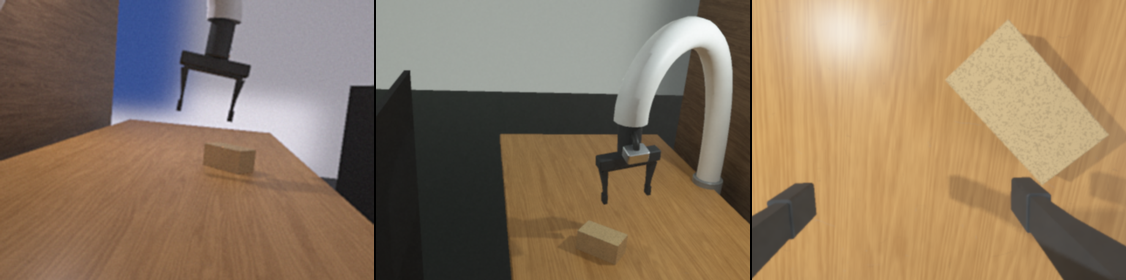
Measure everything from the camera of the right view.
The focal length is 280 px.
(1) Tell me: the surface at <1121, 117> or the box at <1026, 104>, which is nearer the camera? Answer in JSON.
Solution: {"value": "box at <1026, 104>"}
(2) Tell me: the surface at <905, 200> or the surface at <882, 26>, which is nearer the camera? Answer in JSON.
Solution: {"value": "surface at <882, 26>"}
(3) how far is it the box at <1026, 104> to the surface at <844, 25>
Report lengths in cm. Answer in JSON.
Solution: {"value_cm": 15.8}
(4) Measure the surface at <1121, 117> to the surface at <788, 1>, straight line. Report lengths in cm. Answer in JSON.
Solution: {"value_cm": 28.6}
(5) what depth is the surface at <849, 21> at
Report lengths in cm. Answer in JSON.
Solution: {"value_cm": 22.6}
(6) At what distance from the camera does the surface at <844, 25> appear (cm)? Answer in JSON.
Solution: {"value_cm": 22.7}
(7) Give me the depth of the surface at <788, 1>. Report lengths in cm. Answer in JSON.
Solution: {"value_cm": 22.6}
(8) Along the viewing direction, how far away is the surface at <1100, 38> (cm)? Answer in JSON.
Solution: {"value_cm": 21.3}
